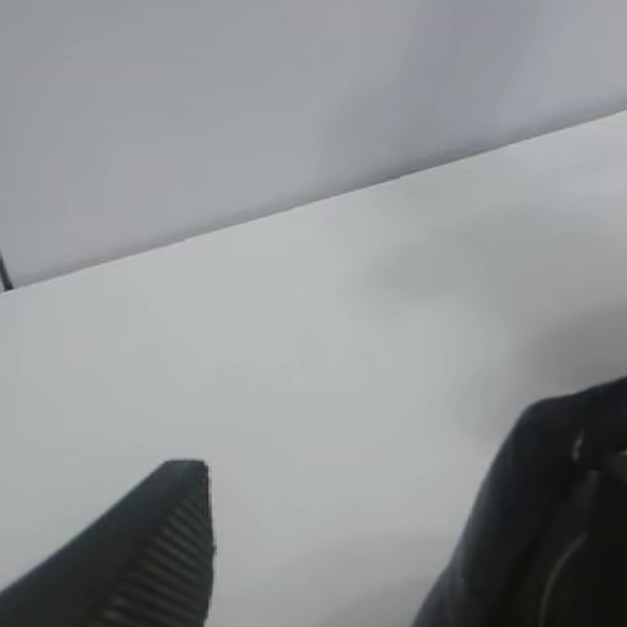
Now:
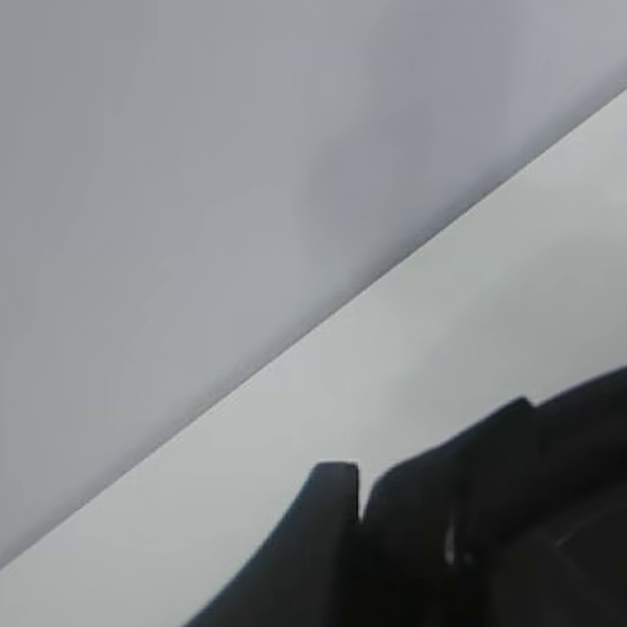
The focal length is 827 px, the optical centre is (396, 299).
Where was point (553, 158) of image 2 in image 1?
[532, 144]
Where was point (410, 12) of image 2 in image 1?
out of view
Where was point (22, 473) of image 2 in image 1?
[69, 214]
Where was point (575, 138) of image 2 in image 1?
[553, 136]
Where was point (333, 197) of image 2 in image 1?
[364, 104]
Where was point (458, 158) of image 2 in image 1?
[462, 116]
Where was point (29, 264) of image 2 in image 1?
[142, 53]
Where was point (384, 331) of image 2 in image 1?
[367, 217]
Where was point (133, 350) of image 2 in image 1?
[182, 155]
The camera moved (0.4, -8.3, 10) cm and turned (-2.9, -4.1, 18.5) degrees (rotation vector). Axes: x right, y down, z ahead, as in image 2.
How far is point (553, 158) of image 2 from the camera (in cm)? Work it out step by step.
In image 1: (532, 144)
Lens distortion: small
Corrected for the turn = (532, 144) rotated by (2.9, 4.1, -18.5) degrees = (530, 53)
Disparity in y = 53 - 158 = -105 px
Pixels from centre = 53 - 299 = -246 px
Depth = (focal length · move down - pixels from centre · move ahead) / disparity = (827 · (-8.3) - (-246) · 10) / (-105) = (-6864.1 - (-2460)) / (-105) = -4404.1 / (-105) = 41.9 cm
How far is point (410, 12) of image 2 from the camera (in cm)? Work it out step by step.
In image 1: out of view, so can't triangulate
Depth by eye ≈ 34.9 cm
